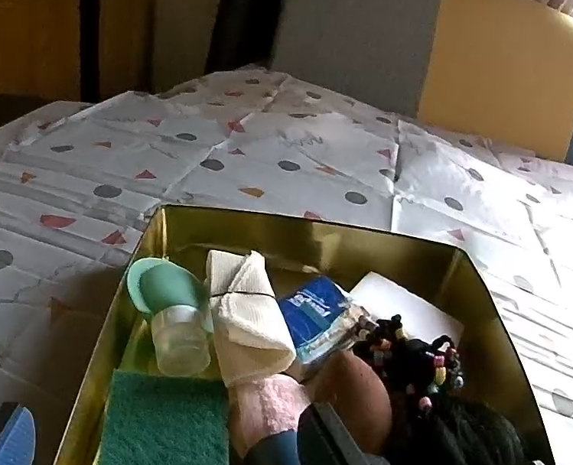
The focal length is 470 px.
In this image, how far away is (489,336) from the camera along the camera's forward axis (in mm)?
339

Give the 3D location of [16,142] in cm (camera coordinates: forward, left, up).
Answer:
(56.0, 36.0, 13.3)

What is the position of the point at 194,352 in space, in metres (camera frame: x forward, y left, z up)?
(0.286, 0.057, -0.075)

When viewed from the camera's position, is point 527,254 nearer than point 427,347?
No

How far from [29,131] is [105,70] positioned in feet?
2.391

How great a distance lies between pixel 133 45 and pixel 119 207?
1.104 m

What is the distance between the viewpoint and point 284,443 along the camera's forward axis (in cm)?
22.9

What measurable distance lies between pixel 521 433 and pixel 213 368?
218mm

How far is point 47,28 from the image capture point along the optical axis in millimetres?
984

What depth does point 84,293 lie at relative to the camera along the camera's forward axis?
1.130ft

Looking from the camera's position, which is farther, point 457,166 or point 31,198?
point 457,166

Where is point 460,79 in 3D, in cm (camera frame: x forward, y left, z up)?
(100.9, -41.9, 35.5)

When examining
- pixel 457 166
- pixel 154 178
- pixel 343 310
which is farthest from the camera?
pixel 457 166

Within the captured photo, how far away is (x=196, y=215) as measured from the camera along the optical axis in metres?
0.392

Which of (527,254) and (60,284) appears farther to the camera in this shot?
(527,254)

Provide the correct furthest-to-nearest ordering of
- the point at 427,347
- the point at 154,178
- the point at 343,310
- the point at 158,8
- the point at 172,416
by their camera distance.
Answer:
the point at 158,8 → the point at 154,178 → the point at 343,310 → the point at 427,347 → the point at 172,416

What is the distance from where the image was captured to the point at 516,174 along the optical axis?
844mm

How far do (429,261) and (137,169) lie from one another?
0.343 meters

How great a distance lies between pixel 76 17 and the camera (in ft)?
3.529

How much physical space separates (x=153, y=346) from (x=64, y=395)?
7.2cm

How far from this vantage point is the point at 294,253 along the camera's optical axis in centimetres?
41.4

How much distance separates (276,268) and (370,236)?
0.288 ft

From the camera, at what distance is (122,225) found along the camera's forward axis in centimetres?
43.5
